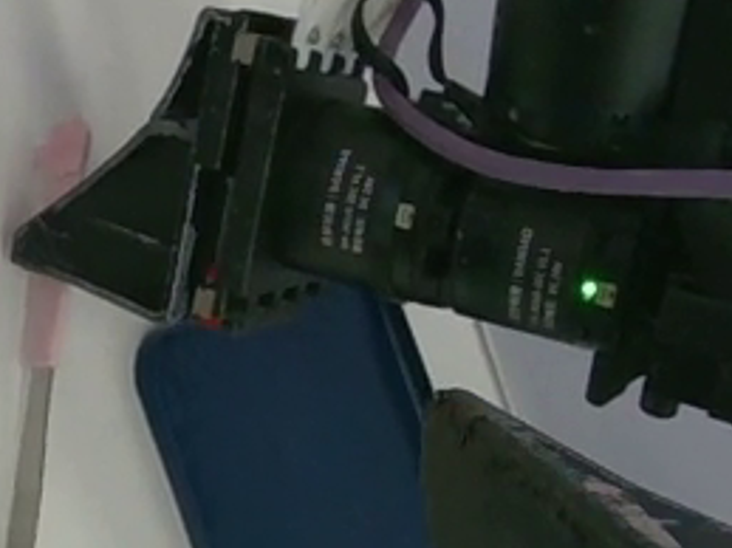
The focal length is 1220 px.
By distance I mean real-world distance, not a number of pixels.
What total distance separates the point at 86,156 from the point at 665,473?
430 millimetres

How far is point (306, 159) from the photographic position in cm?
36.7

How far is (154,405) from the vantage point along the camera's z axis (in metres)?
0.473

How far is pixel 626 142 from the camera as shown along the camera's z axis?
0.334m

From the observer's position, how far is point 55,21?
0.481 meters

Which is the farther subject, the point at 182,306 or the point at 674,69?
the point at 182,306

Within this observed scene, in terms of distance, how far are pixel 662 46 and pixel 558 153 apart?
3.7 cm

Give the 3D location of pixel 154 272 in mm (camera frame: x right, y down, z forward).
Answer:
(-69, 0, 393)

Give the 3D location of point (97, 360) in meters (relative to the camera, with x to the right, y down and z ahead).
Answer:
(-0.103, 0.033, 0.458)

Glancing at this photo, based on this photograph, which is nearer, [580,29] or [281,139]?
[580,29]

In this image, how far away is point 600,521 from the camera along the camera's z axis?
109 millimetres

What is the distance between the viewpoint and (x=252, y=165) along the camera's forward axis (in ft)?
1.206

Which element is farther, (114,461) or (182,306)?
(114,461)

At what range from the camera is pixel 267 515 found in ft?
1.684

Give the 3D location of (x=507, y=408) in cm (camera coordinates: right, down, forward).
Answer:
(7.8, 7.9, 76.2)

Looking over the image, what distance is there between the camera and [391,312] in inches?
24.51

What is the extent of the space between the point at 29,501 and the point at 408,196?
0.560 feet

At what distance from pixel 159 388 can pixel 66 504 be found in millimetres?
67

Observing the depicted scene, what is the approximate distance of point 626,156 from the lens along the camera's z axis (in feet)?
1.100

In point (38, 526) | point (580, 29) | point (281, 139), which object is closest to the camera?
point (580, 29)

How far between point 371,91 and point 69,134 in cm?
15.0

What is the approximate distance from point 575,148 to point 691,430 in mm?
457

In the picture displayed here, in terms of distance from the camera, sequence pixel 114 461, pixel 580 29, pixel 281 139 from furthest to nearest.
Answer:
pixel 114 461
pixel 281 139
pixel 580 29
